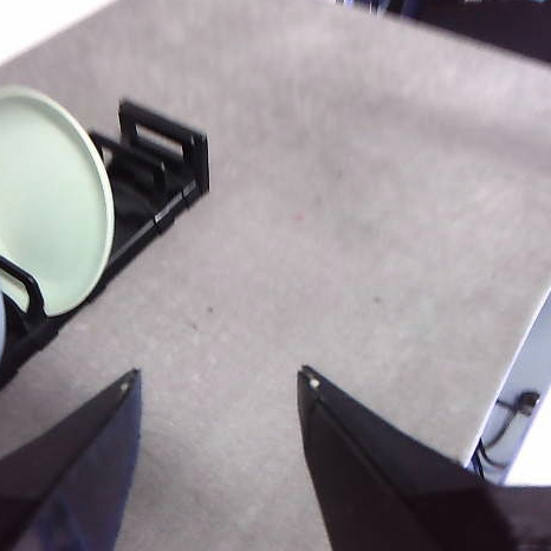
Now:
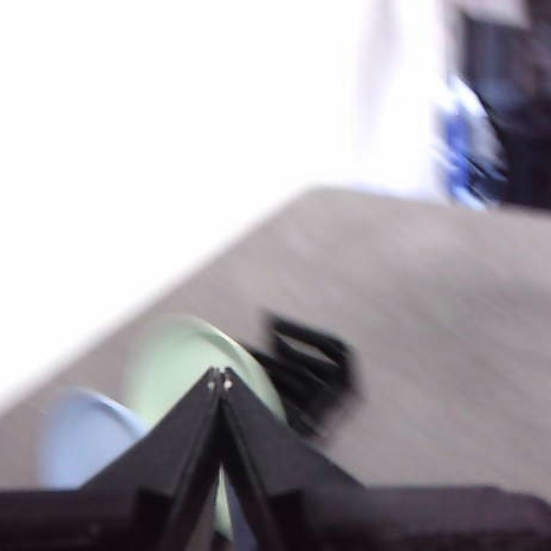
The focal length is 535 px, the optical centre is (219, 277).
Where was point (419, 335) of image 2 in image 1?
[277, 135]
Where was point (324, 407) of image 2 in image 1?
[169, 198]
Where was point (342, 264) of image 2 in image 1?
[211, 51]
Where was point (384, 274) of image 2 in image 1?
[254, 68]
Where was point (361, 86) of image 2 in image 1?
out of view
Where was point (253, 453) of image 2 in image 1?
on the gripper
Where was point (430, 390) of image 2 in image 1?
[278, 189]
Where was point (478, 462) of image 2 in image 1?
[308, 257]
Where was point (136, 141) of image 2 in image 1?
out of view
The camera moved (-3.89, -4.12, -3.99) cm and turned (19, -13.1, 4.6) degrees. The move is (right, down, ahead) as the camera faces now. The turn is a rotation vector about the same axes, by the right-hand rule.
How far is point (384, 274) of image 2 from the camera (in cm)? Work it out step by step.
Match in image 1: (254, 68)
Lens distortion: small
Corrected for the turn = (254, 68) rotated by (-19, 13.1, -4.6) degrees = (365, 245)
Shift in y = 245 − 274 = -29 px
Pixels from centre = 245 − 277 = -32 px
Depth = (focal length × move down − pixels from centre × move ahead) ÷ shift = (535 × (-4.12) − (-32) × (-3.99)) ÷ (-29) = (-2204.2 − 127.68) ÷ (-29) = -2331.88 ÷ (-29) = 80.4 cm
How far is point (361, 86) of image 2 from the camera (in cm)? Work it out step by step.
Match in image 1: out of view, so can't triangulate
Estimated depth ≈ 126.5 cm
